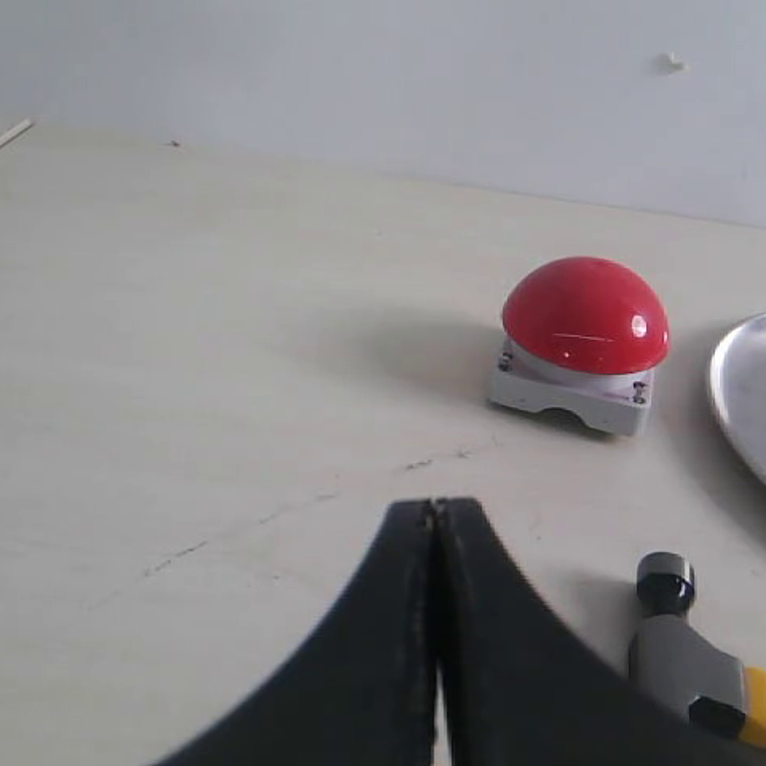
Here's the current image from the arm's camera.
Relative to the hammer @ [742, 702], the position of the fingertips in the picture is higher.
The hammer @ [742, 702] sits 21 centimeters from the gripper's fingertips.
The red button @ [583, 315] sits 31 centimeters from the gripper's fingertips.
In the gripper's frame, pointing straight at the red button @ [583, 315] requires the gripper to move down.
